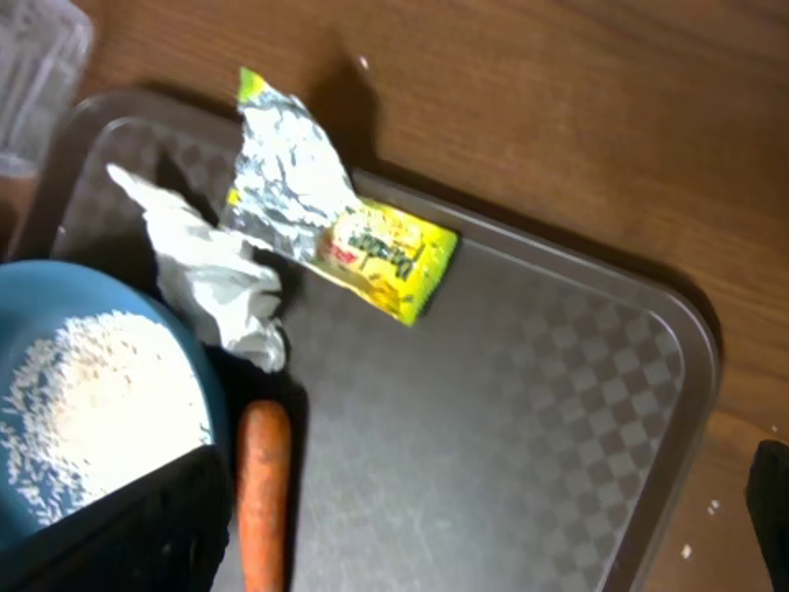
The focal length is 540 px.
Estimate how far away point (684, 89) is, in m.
0.295
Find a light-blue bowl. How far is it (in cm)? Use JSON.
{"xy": [18, 298], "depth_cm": 30.0}
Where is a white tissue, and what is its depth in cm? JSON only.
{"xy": [221, 288], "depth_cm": 28.8}
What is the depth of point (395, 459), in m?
0.302
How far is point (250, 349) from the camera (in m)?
0.293
